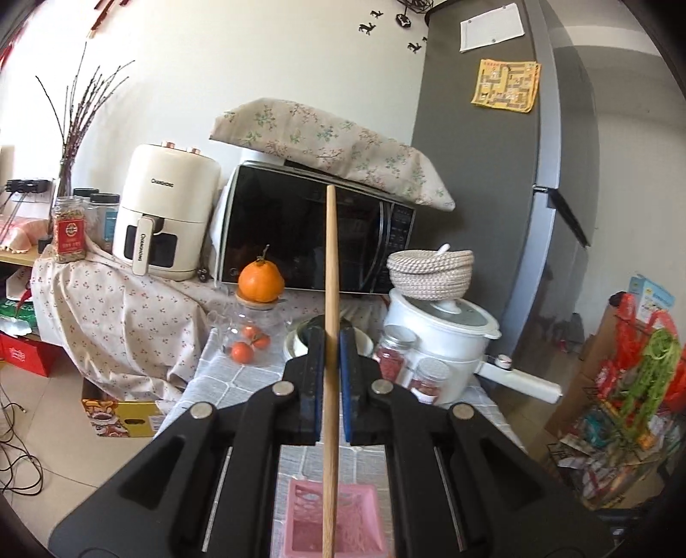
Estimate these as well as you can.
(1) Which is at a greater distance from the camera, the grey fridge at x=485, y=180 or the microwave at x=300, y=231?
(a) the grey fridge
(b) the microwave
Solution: a
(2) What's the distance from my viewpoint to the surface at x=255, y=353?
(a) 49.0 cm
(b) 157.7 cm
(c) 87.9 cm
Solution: a
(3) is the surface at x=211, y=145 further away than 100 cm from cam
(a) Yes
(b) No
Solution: b
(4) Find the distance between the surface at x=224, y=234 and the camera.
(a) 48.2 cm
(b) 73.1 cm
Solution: a
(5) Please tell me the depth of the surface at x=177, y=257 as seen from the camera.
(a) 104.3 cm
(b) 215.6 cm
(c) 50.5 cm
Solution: c
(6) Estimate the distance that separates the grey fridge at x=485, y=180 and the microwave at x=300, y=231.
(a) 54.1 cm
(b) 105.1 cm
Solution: a
